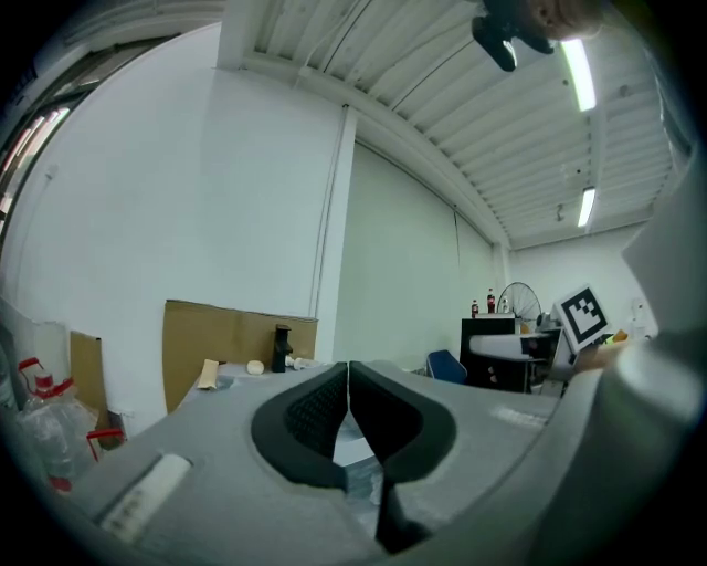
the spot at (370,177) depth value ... 1.328m
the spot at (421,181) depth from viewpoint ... 1.744m
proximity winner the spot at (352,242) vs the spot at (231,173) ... the spot at (231,173)
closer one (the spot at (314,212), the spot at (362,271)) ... the spot at (314,212)
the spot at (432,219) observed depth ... 1.753m
